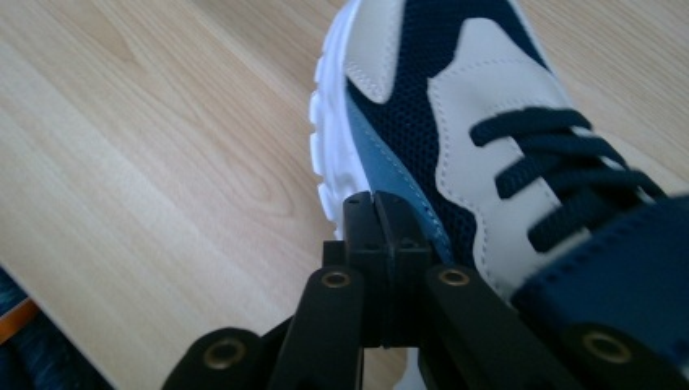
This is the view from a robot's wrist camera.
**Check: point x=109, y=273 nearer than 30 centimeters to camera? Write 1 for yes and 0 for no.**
1

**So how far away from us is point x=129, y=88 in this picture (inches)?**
7.3 inches

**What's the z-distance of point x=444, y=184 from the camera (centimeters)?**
9.6 centimeters

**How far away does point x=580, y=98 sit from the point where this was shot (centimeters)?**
16.8 centimeters

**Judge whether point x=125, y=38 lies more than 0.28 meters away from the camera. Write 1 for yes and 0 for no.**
0

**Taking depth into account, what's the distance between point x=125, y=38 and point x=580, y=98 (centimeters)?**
23.5 centimeters

